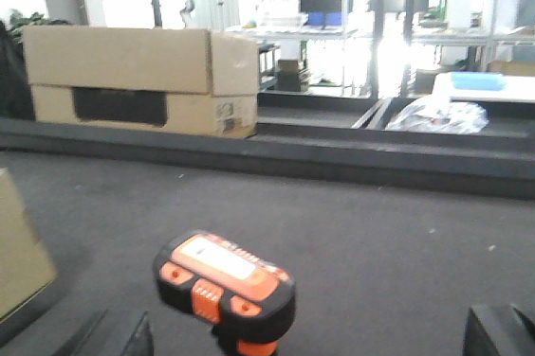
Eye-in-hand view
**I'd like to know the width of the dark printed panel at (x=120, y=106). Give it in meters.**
about 0.070 meters

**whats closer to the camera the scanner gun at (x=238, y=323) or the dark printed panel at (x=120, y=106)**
the scanner gun

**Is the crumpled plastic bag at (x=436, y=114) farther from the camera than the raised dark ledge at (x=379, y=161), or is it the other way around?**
the crumpled plastic bag

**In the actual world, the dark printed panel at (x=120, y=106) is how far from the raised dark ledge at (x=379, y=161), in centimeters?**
about 60.8 centimeters

